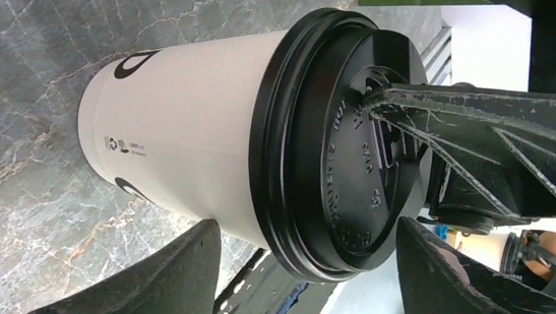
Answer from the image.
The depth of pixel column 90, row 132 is 7.0 inches.
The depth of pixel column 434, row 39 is 23.0 inches.
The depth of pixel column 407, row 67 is 5.6 inches.
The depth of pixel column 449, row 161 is 5.7 inches.
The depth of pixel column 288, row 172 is 4.5 inches.
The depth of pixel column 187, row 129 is 5.3 inches.
